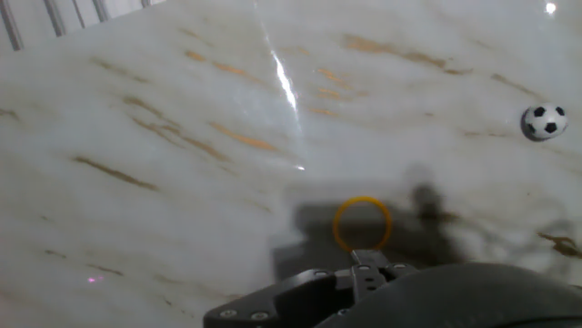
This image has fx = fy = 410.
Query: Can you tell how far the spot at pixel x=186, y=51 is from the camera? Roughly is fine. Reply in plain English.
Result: The camera is 34 centimetres from the spot at pixel x=186, y=51.
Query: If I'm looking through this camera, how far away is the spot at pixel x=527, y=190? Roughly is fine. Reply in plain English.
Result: 35 centimetres or so.
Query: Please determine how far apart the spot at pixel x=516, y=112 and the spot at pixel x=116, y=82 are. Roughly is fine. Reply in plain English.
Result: Straight line: 33 centimetres.
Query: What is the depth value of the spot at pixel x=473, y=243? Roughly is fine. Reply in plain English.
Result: About 35 centimetres.
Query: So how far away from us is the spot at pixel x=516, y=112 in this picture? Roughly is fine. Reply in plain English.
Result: 35 centimetres, roughly.
